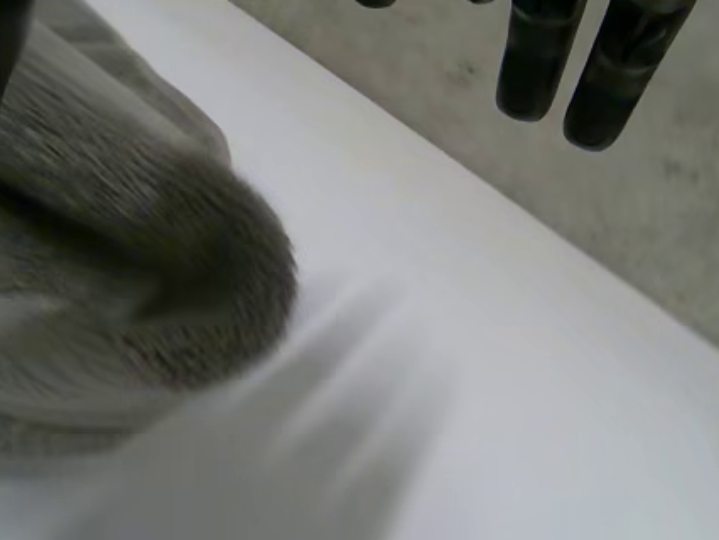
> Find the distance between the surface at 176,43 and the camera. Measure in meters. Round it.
0.54
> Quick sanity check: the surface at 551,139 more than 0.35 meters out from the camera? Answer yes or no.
yes
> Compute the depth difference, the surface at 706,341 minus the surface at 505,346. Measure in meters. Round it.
0.20
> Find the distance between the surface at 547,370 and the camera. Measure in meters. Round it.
0.43
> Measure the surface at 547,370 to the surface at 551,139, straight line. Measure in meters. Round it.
0.28
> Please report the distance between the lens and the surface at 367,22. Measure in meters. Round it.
0.66
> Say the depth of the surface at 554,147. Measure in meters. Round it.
0.63
